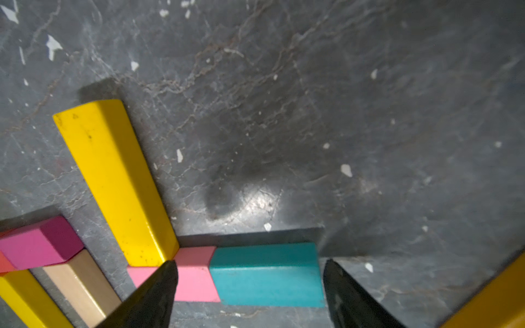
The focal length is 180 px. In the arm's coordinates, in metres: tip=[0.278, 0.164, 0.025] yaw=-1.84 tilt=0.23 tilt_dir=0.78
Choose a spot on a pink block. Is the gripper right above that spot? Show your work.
Pink block: pixel (195, 283)
Spot straight below the gripper: (256, 264)
Error right in the image ≈ -0.037 m
Error up in the image ≈ -0.023 m
Image right, in the arm's axes = (cos(yaw), sin(yaw)) = (cos(-1.84), sin(-1.84)) = (-0.266, -0.964)
Image up, in the arm's axes = (-sin(yaw), cos(yaw)) = (0.964, -0.266)
Move = error right × image right + error up × image up = -0.037 × (-0.266, -0.964) + (-0.023) × (0.964, -0.266) = (-0.012, 0.042) m
New position = tip + move = (0.278, 0.164) + (-0.012, 0.042) = (0.266, 0.206) m
Distance to move = √((-0.012)² + 0.042²) = 0.044 m
Lined up (within 0.02 m)? 0.044 ≥ 0.02, so no
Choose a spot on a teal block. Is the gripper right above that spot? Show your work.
Teal block: pixel (267, 275)
Spot straight below the gripper: (256, 264)
Error right in the image ≈ 0.006 m
Error up in the image ≈ -0.006 m
Image right, in the arm's axes = (cos(yaw), sin(yaw)) = (cos(-1.84), sin(-1.84)) = (-0.266, -0.964)
Image up, in the arm's axes = (-sin(yaw), cos(yaw)) = (0.964, -0.266)
Move = error right × image right + error up × image up = 0.006 × (-0.266, -0.964) + (-0.006) × (0.964, -0.266) = (-0.007, -0.004) m
New position = tip + move = (0.278, 0.164) + (-0.007, -0.004) = (0.271, 0.160) m
Distance to move = √((-0.007)² + (-0.004)²) = 0.008 m
Lined up (within 0.02 m)? 0.008 < 0.02, so yes
